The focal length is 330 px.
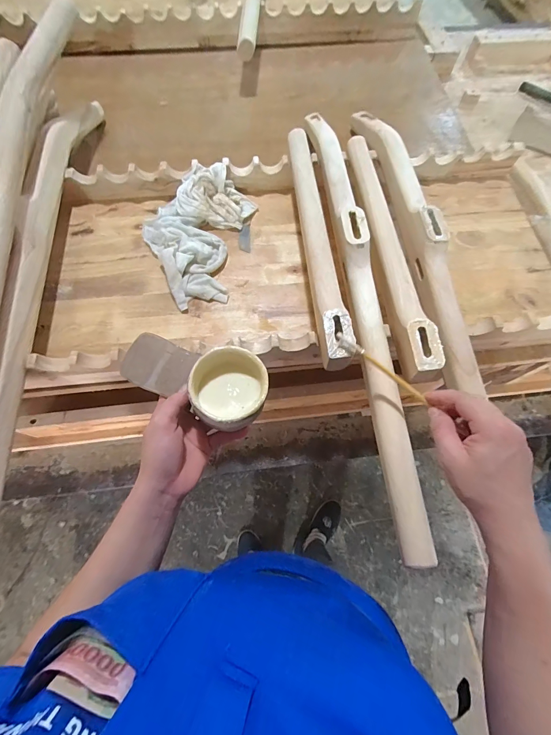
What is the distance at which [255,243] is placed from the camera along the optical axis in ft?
1.797

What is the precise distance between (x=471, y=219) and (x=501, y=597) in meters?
0.559

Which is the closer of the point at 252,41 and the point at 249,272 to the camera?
the point at 249,272

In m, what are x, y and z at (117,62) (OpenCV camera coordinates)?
(-0.353, -0.681, 0.749)

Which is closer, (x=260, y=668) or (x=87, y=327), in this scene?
(x=260, y=668)

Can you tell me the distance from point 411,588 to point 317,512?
15.82 inches

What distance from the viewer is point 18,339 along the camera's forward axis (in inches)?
16.03

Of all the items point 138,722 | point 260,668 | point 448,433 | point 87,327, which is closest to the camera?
point 138,722

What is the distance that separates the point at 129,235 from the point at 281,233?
25.0cm

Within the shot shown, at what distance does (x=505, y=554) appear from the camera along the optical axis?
0.864 feet

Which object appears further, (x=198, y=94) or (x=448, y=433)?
(x=198, y=94)

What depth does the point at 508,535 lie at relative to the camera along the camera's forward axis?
0.263 metres

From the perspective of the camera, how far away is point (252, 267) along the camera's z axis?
0.531m

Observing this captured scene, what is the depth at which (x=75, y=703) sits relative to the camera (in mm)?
184

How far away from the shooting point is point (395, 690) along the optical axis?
0.212m

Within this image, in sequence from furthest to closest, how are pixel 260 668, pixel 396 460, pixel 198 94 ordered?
pixel 198 94 → pixel 396 460 → pixel 260 668

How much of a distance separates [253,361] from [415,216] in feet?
1.035

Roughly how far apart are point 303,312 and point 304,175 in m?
0.206

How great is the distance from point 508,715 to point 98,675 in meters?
0.306

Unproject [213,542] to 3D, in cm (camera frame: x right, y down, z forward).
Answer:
(-22.5, 63.3, 121.7)

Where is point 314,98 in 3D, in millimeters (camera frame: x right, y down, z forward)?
(86, -589, 734)

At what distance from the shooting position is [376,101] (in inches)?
28.76

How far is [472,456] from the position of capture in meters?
0.283
